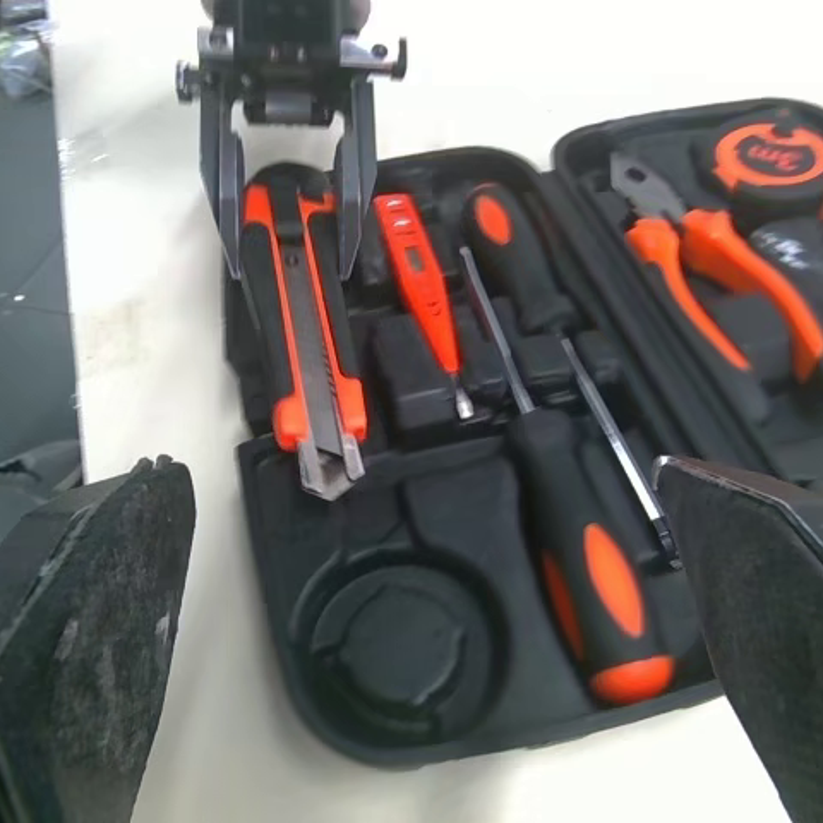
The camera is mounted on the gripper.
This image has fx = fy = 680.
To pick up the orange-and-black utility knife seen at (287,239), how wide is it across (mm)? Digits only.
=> 30
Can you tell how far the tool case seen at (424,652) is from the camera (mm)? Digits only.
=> 185
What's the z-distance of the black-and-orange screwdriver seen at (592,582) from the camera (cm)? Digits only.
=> 18.6
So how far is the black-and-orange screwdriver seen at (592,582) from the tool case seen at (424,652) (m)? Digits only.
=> 0.050
